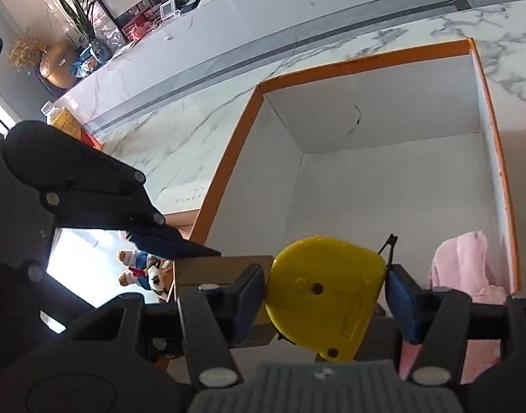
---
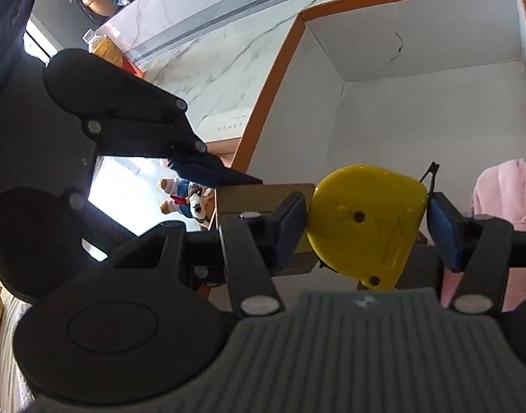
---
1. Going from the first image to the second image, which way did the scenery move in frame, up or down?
Up.
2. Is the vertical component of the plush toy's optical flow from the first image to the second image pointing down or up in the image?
Up.
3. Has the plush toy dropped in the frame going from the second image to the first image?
Yes.
